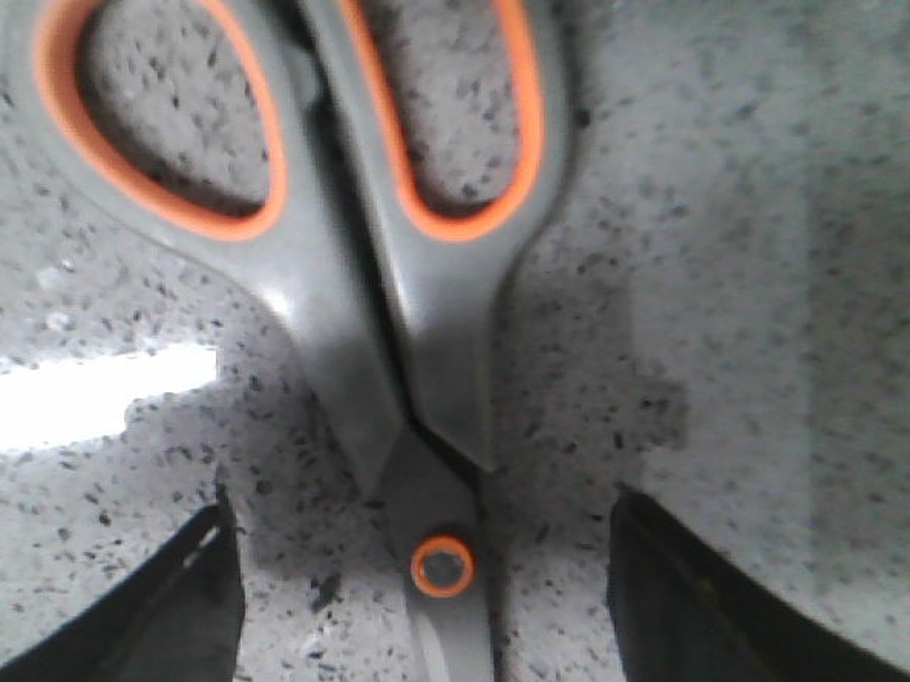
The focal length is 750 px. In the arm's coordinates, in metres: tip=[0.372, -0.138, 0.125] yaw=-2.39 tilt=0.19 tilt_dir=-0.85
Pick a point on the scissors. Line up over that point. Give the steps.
Scissors: pixel (394, 353)
Where the gripper would land: (428, 531)
Error right in the picture: about -0.005 m
Error up in the picture: about 0.030 m
Picture right, in the arm's axes = (cos(yaw), sin(yaw)) = (cos(-2.39), sin(-2.39)) = (-0.731, -0.683)
Picture up, in the arm's axes = (-sin(yaw), cos(yaw)) = (0.683, -0.731)
Move = error right * picture right + error up * picture up = -0.005 * (-0.731, -0.683) + 0.030 * (0.683, -0.731) = (0.024, -0.019) m
Target = tip + move = (0.372, -0.138) + (0.024, -0.019) = (0.396, -0.157) m
Length of the move = sqrt(0.024^2 + (-0.019)^2) = 0.031 m
Lined up already (within 0.02 m)? 0.031 >= 0.02, so no
